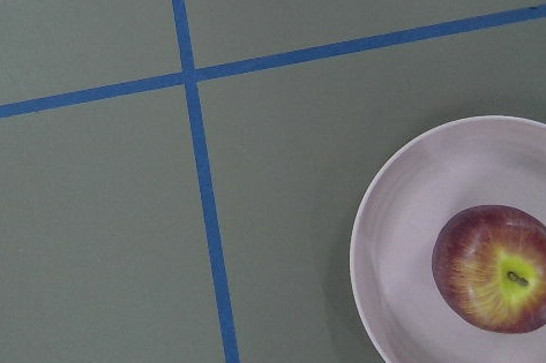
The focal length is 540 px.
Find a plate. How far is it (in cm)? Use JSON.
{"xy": [521, 163], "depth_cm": 38.3}
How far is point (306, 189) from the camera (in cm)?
40.0
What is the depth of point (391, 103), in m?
0.405
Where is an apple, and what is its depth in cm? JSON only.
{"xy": [500, 265], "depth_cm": 31.7}
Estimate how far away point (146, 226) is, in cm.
40.4
